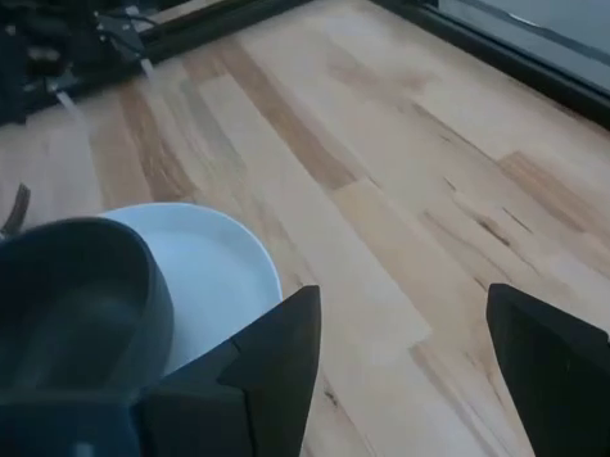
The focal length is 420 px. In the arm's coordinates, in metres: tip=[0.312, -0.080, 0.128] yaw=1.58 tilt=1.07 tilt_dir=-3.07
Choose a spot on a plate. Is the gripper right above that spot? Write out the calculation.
Plate: pixel (212, 257)
Spot straight below the gripper: (421, 443)
Offset right in the image ≈ -0.147 m
Offset up in the image ≈ 0.132 m
Image right, in the arm's axes = (cos(yaw), sin(yaw)) = (cos(1.58), sin(1.58)) = (-0.009, 1.000)
Image up, in the arm's axes = (-sin(yaw), cos(yaw)) = (-1.000, -0.009)
Move = offset right × image right + offset up × image up = -0.147 × (-0.009, 1.000) + 0.132 × (-1.000, -0.009) = (-0.131, -0.148) m
Goal = tip + move = (0.312, -0.080) + (-0.131, -0.148) = (0.181, -0.228) m
Distance to move = √((-0.131)² + (-0.148)²) = 0.198 m
Lined up (within 0.02 m)? 0.198 ≥ 0.02, so no
